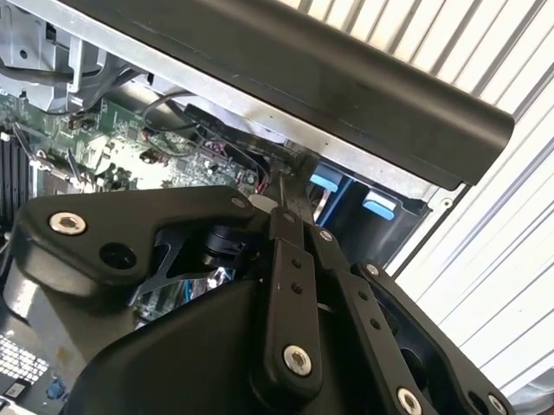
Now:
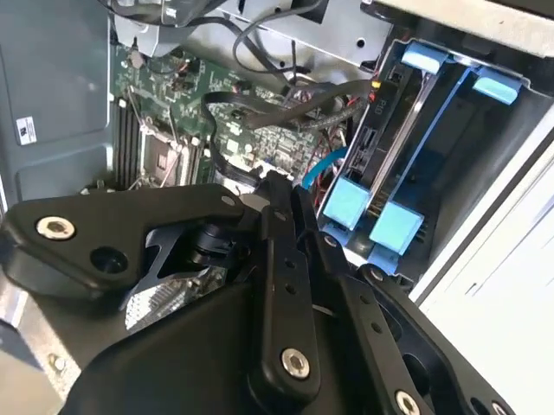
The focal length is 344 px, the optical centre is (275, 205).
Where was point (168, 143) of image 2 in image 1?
[67, 180]
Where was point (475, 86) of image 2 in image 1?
[364, 206]
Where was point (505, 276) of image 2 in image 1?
hidden
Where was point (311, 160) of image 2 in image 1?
hidden
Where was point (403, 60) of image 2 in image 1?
[309, 179]
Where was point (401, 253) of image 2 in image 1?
hidden
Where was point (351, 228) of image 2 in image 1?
hidden
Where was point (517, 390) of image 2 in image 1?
hidden
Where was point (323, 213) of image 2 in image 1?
hidden
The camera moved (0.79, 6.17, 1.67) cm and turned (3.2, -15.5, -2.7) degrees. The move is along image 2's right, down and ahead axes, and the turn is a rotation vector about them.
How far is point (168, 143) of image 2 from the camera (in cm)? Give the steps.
Same point in image 1: (67, 180)
Lens distortion: small
Without the rotation = (67, 180) rotated by (-3.2, 15.5, 2.7) degrees = (180, 194)
Shift in y = 194 - 143 = 51 px
Pixels from centre = 194 - 205 = -11 px
Depth = (focal length · move down - pixels from centre · move ahead) / shift = (344 · 6.17 - (-11) · 1.67) / 51 = (2122.48 - (-18.37)) / 51 = 2140.85 / 51 = 42.0 cm
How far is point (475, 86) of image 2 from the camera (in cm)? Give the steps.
Same point in image 1: (364, 206)
Lens distortion: small
Without the rotation = (364, 206) rotated by (-3.2, 15.5, 2.7) degrees = (473, 234)
Shift in y = 234 - 86 = 148 px
Pixels from centre = 234 - 205 = 29 px
Depth = (focal length · move down - pixels from centre · move ahead) / shift = (344 · 6.17 - 29 · 1.67) / 148 = (2122.48 - 48.43) / 148 = 2074.05 / 148 = 14.0 cm
